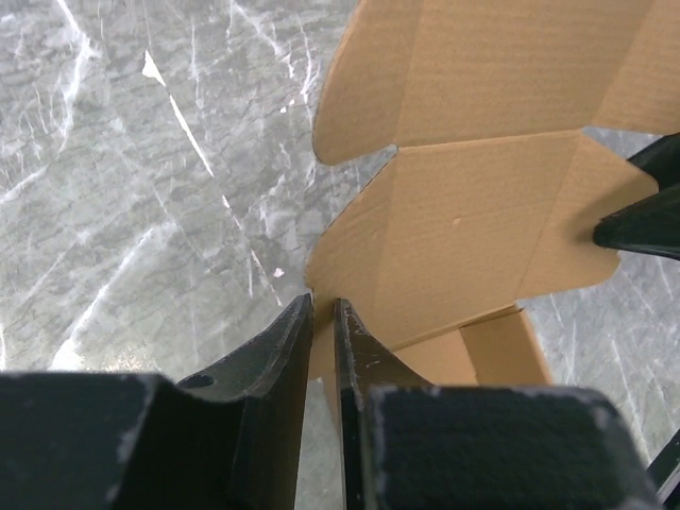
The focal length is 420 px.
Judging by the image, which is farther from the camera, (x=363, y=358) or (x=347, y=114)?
(x=347, y=114)

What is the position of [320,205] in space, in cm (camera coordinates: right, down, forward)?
(-1.2, -3.6, 28.6)

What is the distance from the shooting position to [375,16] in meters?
0.104

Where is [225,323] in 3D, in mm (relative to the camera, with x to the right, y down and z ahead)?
(-66, 38, 242)

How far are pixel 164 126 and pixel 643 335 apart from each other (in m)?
0.408

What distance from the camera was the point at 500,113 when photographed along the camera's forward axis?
0.145 m

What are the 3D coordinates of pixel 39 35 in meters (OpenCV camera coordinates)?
(-0.187, -0.139, 0.258)

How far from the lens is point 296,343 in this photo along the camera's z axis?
108 millimetres

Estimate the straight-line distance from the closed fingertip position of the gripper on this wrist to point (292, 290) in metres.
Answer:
0.114

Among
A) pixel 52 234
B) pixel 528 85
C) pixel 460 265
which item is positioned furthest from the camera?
pixel 52 234

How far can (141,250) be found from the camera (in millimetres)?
239

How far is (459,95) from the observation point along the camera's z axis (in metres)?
0.133

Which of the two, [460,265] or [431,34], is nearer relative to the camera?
[431,34]

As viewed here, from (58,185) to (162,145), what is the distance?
6.3 cm

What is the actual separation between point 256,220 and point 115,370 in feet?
0.384

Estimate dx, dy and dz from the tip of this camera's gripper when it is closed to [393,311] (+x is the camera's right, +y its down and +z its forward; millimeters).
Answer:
(30, 6, 35)

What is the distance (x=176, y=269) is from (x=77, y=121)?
110mm

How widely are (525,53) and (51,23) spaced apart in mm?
288

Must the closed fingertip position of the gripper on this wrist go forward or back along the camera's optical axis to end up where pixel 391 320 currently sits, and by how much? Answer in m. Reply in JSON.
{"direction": "forward", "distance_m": 0.038}

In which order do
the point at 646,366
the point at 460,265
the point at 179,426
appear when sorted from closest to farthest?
the point at 179,426, the point at 460,265, the point at 646,366

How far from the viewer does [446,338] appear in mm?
278

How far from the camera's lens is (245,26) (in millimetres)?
311

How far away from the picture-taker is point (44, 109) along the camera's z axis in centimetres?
24.5

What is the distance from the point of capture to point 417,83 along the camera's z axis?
12.3 centimetres

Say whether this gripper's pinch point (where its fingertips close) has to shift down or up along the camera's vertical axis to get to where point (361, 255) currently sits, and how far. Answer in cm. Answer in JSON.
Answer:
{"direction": "up", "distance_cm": 1.8}

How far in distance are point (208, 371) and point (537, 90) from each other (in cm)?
13.9

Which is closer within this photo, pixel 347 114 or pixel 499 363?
pixel 347 114
